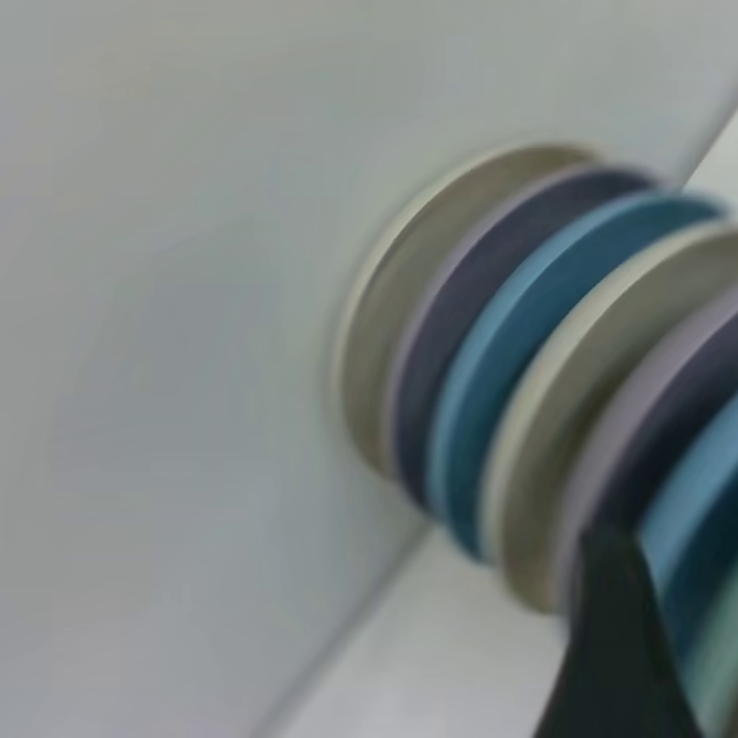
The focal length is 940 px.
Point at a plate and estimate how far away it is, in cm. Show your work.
Pixel: (594, 349)
Edge pixels: (490, 560), (722, 221)
Apparent size = sqrt((722 - 490)^2 + (560 - 221)^2) = 411 px
Actual size ≈ 16.6 cm
Depth = focal length * actual size / apparent size = 940 * 16.6 / 411 = 38.0 cm
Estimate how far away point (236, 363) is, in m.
0.41
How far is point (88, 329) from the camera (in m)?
0.34
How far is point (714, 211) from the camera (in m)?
0.42
